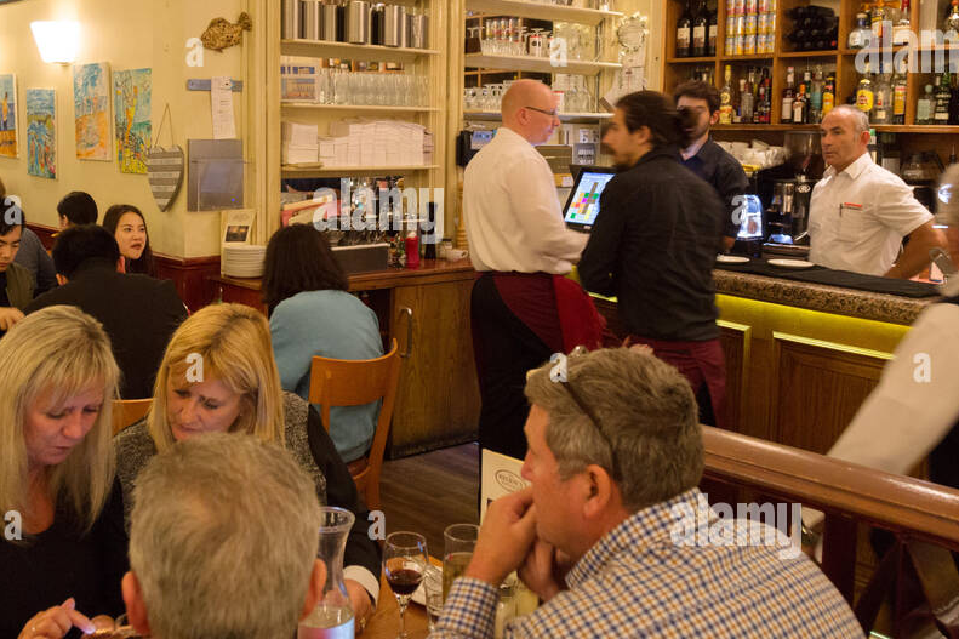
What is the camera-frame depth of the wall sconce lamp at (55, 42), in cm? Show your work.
Opposite edges: (30, 30), (80, 30)
Actual size across the line of sight ≈ 30.0 cm
Size in the image = 80 - 30 = 50 px
Focal length ≈ 1030 px
Distance from the camera = focal length × actual size / size in the image = 1030 × 30.0 / 50 = 618.0 cm
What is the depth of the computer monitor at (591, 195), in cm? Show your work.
Opposite edges: (599, 167), (572, 228)
Actual size across the line of sight ≈ 35.5 cm
Size in the image = √((599 - 572)² + (228 - 167)²) = 67 px
Distance from the camera = focal length × actual size / size in the image = 1030 × 35.5 / 67 = 545.7 cm
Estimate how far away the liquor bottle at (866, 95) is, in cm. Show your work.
Opposite edges: (870, 76), (867, 124)
Actual size across the line of sight ≈ 28.8 cm
Size in the image = √((870 - 867)² + (124 - 76)²) = 48 px
Distance from the camera = focal length × actual size / size in the image = 1030 × 28.8 / 48 = 618.0 cm
